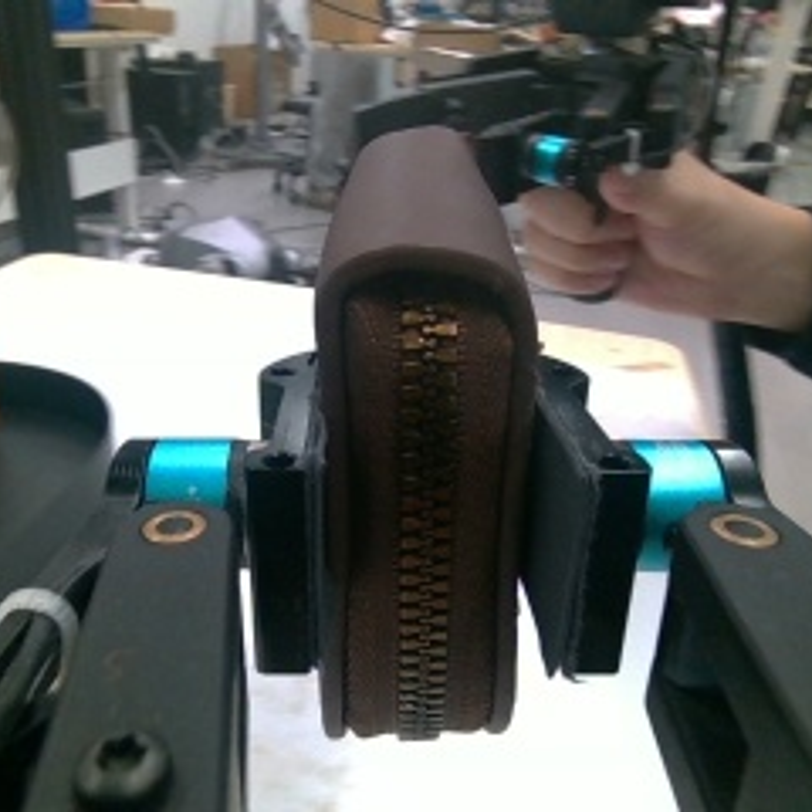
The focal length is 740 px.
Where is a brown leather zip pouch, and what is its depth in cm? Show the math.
Location: (424, 302)
Endpoints: (326, 433), (529, 433)
Size in the image = 529 - 326 = 203 px
Actual size ≈ 2.3 cm
Depth = focal length * actual size / size in the image = 740 * 2.3 / 203 = 8.4 cm
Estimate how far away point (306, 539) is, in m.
0.082
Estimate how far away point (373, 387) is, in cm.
8.3
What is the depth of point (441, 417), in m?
0.084
